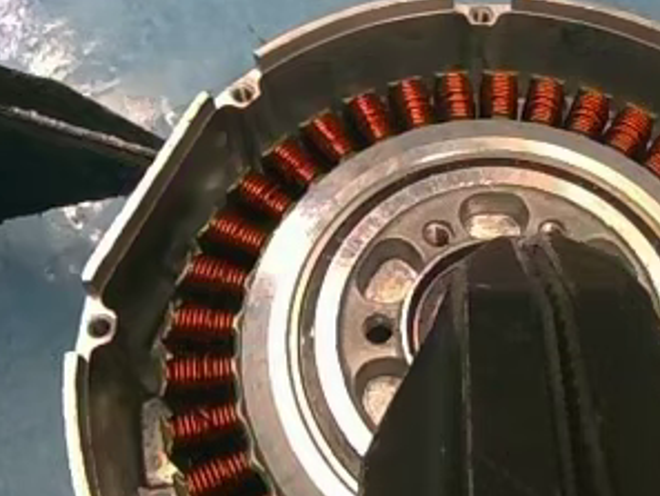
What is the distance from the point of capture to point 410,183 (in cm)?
11.3

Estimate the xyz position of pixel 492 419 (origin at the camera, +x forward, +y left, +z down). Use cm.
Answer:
(6.6, -1.2, 1.3)

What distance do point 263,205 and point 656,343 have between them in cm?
5.9

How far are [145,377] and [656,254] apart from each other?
0.225ft

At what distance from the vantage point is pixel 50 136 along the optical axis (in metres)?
0.13

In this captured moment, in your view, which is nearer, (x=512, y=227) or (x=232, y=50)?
(x=512, y=227)

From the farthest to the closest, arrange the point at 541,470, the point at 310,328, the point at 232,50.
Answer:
the point at 232,50, the point at 310,328, the point at 541,470

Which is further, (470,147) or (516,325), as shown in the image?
(470,147)

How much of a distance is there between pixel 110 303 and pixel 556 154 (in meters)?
0.06

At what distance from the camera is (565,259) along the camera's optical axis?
8.8 cm

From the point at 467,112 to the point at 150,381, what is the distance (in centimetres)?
5.5

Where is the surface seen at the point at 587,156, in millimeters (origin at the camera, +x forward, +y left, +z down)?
(115, -35, -12)

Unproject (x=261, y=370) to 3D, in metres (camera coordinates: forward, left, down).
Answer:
(0.113, 0.008, 0.015)

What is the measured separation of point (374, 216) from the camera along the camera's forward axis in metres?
0.11

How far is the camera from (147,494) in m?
0.11

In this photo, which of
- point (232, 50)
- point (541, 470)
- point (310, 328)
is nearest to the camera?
point (541, 470)

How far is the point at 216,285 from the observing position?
0.12m

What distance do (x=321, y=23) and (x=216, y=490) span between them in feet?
0.20

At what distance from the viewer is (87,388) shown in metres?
0.11

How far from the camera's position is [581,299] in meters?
0.07

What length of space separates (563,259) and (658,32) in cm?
4.5

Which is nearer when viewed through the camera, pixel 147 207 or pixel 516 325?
pixel 516 325

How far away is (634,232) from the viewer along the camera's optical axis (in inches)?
4.45
